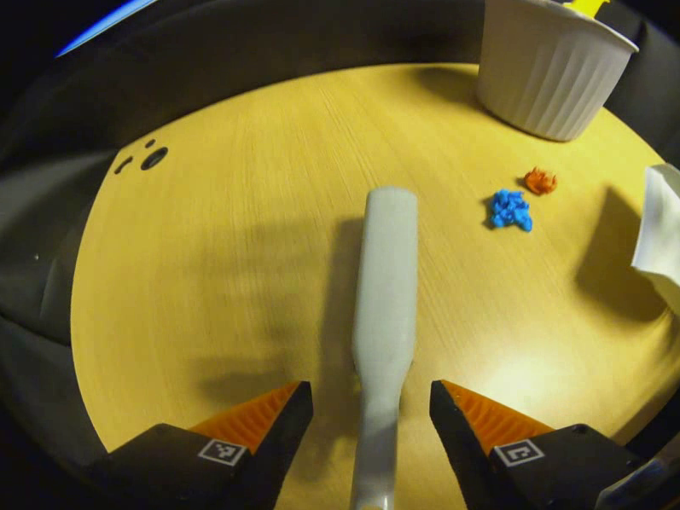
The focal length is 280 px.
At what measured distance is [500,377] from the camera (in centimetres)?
15.0

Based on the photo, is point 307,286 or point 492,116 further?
point 492,116

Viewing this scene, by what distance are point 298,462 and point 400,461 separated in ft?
0.24

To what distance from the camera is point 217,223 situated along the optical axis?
241 mm

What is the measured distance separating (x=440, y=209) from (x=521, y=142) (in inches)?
6.95

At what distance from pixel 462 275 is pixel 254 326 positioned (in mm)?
163

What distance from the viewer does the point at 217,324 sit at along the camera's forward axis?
0.639ft

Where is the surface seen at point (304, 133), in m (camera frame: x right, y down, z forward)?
(-0.044, -0.160, 0.288)

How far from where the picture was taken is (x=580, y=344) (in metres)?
0.15

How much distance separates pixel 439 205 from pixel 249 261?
0.560 feet

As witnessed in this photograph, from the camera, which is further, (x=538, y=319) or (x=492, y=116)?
(x=492, y=116)

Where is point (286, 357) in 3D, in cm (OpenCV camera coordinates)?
(-4.0, 8.2, 17.9)

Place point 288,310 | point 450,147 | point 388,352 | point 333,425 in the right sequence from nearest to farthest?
1. point 388,352
2. point 333,425
3. point 288,310
4. point 450,147

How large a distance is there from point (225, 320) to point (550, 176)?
0.35 m

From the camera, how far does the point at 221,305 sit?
0.20 metres

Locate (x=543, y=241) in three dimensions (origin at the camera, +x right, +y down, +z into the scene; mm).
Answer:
(180, -15, 195)

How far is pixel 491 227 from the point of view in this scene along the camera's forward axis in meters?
0.21

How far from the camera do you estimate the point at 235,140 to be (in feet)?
0.98

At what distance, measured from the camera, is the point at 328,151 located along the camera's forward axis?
267mm

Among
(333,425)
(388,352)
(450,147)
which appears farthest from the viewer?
(450,147)

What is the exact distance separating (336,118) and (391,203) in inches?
8.33

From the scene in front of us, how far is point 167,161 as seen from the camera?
30.6cm

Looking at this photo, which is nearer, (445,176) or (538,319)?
(538,319)
